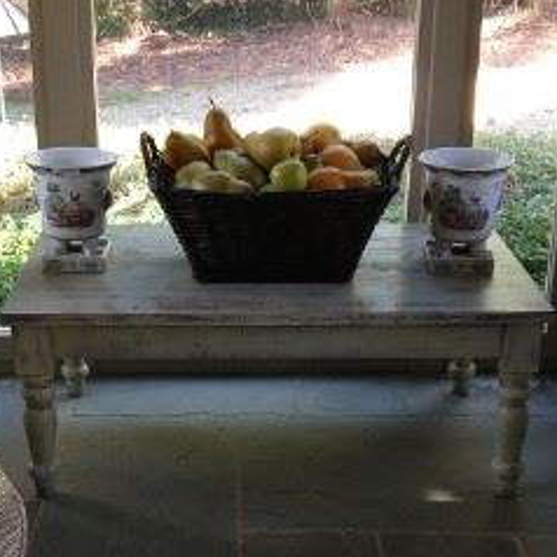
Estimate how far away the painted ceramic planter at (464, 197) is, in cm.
245.1
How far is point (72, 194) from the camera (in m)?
2.465
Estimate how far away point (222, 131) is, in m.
2.426
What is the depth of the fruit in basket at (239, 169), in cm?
234.4
